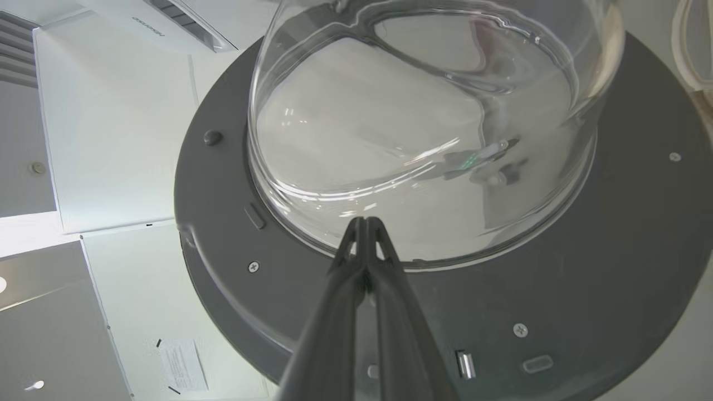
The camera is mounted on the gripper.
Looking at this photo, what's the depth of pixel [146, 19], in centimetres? Depth: 32.2 centimetres.
